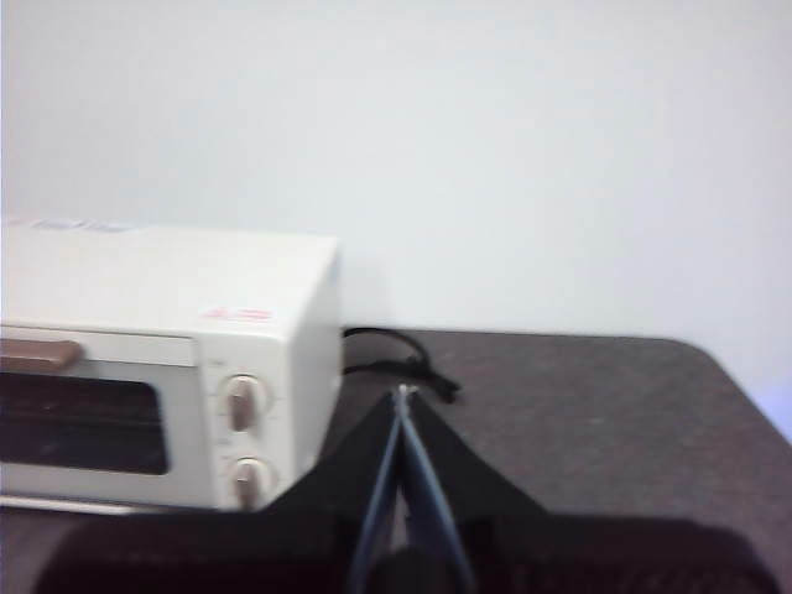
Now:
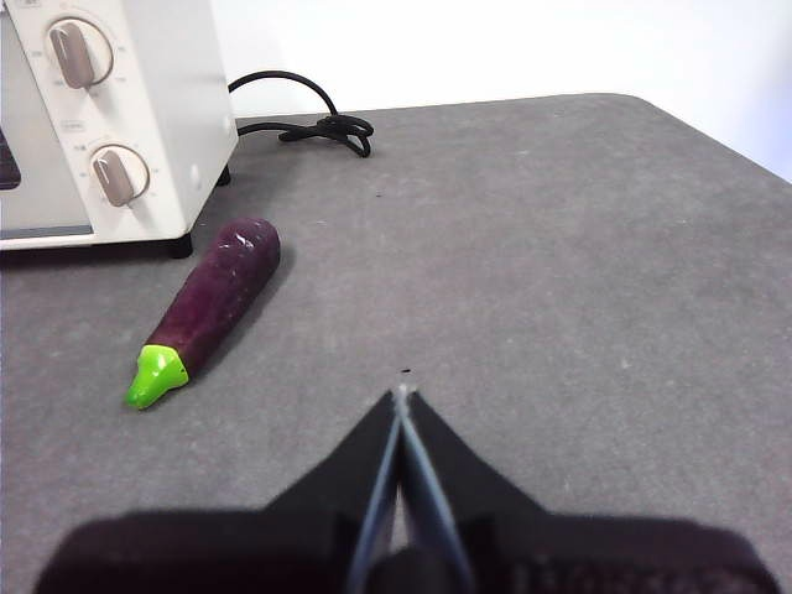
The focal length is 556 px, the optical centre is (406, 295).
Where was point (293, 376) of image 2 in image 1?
out of view
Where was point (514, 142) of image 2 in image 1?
[588, 404]
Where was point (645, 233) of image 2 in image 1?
hidden
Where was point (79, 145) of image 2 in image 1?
[225, 455]
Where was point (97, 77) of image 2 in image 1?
[254, 415]
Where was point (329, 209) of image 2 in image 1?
hidden
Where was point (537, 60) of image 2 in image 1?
[614, 308]
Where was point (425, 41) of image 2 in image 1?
[512, 283]
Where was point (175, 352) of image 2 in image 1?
out of view
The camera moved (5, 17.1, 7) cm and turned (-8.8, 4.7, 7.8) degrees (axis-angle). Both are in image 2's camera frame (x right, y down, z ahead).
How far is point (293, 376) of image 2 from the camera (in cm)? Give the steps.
Same point in image 1: out of view, so can't triangulate
Estimated depth ≈ 31.5 cm
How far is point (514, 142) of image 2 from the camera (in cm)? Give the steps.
Same point in image 1: (588, 404)
Lens distortion: small
With the camera's turn undone = (588, 404) rotated by (8.8, -4.7, -7.8) degrees = (543, 294)
Parallax in y = 294 - 142 = 152 px
Pixels from centre = 294 - 295 = -1 px
Depth = (focal length * move down - pixels from centre * move ahead) / parallax = (556 * 17.1 - (-1) * 7) / 152 = (9507.6 - (-7)) / 152 = 9514.6 / 152 = 62.6 cm
